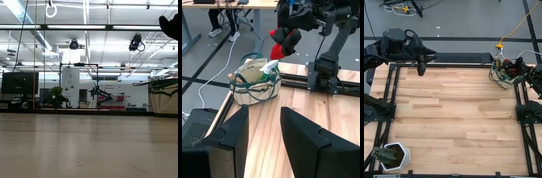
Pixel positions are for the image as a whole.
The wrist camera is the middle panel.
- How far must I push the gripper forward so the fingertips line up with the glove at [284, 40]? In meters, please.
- Approx. 0.368 m.
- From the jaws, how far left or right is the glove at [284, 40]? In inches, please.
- Probably 3.1 in right.
